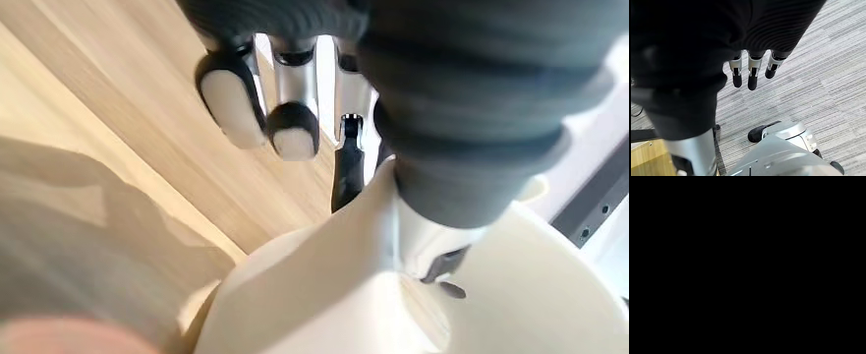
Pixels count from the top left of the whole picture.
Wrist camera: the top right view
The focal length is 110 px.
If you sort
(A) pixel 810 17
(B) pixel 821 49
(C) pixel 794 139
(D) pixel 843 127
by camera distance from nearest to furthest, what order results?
(A) pixel 810 17 → (C) pixel 794 139 → (D) pixel 843 127 → (B) pixel 821 49

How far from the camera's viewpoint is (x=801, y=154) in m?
0.12

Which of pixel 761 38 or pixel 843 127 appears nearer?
pixel 761 38

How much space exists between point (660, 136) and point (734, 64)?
0.334 feet

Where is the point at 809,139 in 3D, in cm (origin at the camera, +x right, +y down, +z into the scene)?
(15.1, 11.3, 26.0)

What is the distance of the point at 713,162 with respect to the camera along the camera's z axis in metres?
0.07

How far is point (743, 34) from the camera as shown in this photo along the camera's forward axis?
2.33 inches

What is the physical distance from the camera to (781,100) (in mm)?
530

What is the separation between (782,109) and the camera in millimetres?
521

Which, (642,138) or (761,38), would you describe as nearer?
(761,38)

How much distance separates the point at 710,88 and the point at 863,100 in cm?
64.5

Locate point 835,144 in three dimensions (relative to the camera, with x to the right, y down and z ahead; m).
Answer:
(0.368, 0.217, 0.446)

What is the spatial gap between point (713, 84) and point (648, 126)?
2.965ft

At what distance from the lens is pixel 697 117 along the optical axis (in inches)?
2.14

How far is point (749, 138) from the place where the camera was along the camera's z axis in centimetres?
52.1

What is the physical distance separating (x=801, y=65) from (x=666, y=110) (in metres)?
0.59

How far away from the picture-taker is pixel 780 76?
554mm

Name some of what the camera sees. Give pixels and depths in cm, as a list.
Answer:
- grey striped floor [814,73]: 51.6 cm
